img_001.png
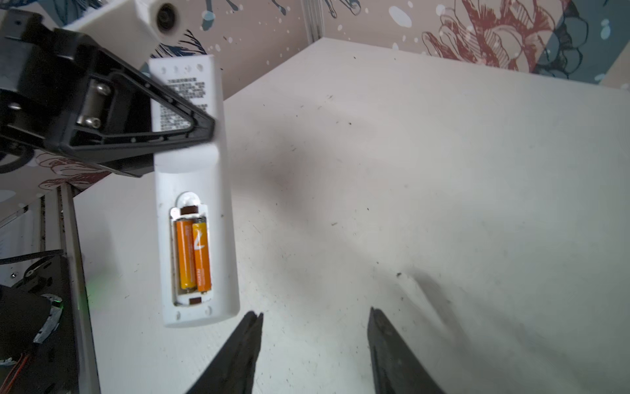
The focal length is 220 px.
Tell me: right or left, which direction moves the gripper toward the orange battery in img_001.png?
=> left
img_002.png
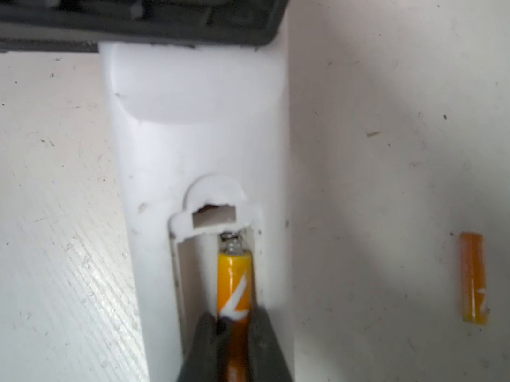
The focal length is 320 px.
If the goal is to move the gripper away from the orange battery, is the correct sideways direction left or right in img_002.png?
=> left
